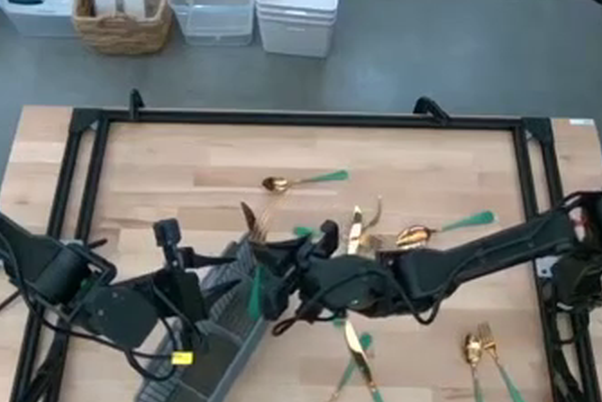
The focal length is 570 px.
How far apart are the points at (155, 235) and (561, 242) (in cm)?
49.7
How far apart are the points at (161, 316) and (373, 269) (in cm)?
26.9
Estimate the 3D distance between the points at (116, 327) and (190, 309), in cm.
9.2
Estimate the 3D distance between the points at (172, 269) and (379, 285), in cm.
25.5
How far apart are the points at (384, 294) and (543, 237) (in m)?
0.20
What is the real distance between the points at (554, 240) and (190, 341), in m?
0.46
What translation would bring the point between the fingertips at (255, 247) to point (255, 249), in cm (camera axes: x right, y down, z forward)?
0.1, 0.2, -1.1
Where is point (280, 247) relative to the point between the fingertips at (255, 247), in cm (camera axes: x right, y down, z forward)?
3.8, -0.1, -2.4
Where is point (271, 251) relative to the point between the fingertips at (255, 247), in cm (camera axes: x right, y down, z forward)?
2.6, 0.3, -3.8
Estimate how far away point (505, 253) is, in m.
0.69
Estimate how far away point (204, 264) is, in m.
0.76
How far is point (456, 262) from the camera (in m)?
0.72
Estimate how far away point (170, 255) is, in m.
0.75
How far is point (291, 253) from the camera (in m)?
0.83
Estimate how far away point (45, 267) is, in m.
0.66
